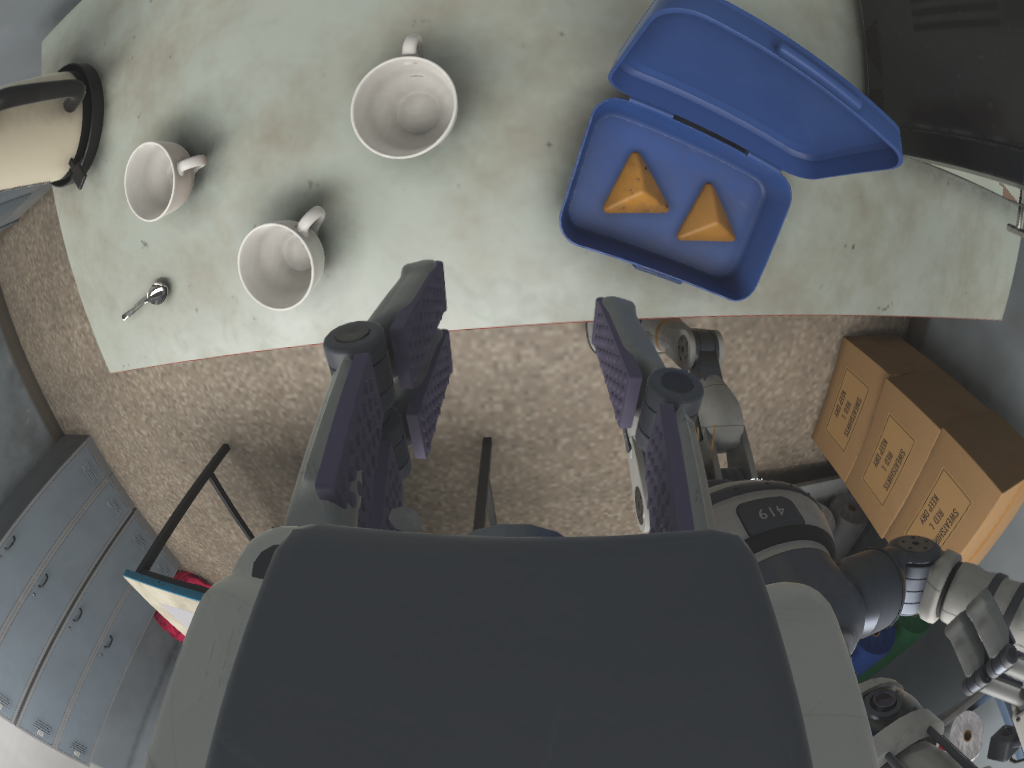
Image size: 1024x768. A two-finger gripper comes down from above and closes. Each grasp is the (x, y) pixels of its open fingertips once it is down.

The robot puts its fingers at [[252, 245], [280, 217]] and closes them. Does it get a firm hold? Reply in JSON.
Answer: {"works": false, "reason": "too_narrow"}

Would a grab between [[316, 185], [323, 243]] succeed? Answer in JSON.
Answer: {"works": false, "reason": "finger_hits_object"}

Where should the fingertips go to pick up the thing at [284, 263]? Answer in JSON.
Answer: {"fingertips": [[302, 211], [320, 297]]}

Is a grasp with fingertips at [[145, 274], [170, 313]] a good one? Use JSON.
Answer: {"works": true}

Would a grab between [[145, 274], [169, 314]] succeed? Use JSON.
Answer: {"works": true}

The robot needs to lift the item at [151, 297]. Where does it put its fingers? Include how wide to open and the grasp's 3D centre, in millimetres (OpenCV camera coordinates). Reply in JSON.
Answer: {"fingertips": [[148, 281], [168, 308]], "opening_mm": 50, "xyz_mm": [-466, -117, 406]}

